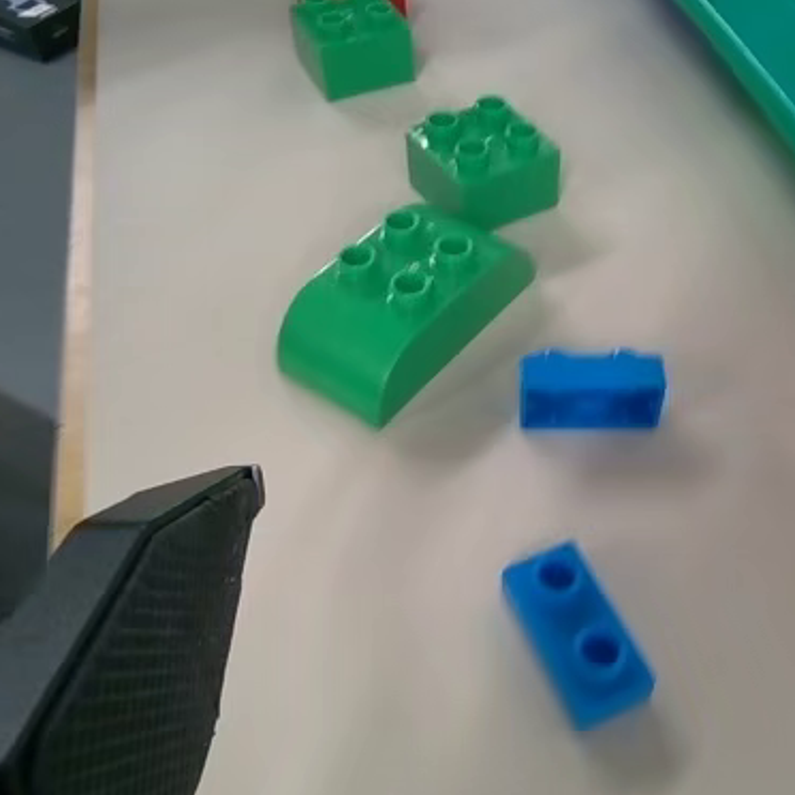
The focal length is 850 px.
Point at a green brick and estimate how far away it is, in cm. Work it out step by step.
Position in the image: (383, 317)
Edge pixels: (311, 387), (473, 229)
Span in the image = sqrt((473 - 311)^2 + (387 - 229)^2) = 226 px
Actual span: about 5.3 cm
Distance = focal length * actual span / span in the image = 850 * 5.3 / 226 = 19.9 cm
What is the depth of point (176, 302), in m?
0.227
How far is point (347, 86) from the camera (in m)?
0.285
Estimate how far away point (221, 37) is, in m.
0.320
